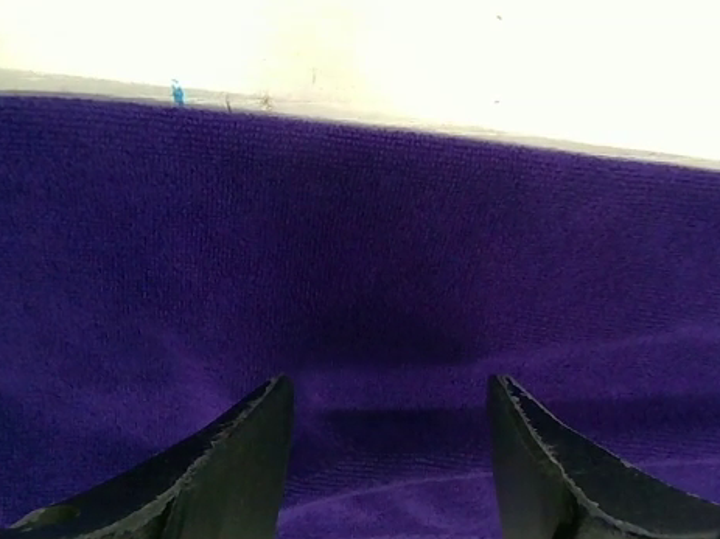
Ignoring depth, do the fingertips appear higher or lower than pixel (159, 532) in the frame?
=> higher
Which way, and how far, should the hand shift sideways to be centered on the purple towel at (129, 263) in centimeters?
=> left: 5.8 centimetres
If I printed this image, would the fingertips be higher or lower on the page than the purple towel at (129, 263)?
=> lower
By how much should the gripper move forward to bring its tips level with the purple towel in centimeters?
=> 1.3 centimetres
